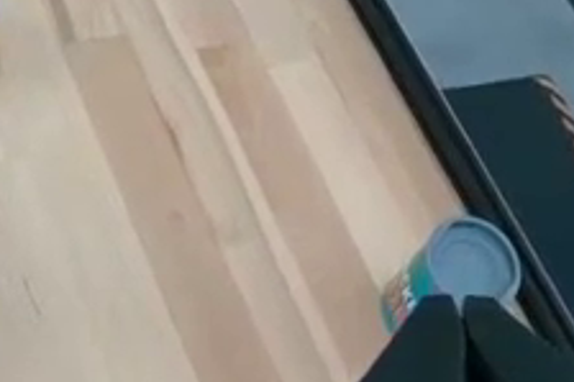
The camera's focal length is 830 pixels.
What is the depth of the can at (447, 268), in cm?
55.3
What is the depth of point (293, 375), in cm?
53.5
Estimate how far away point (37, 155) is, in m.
0.549
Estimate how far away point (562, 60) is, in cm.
204.9
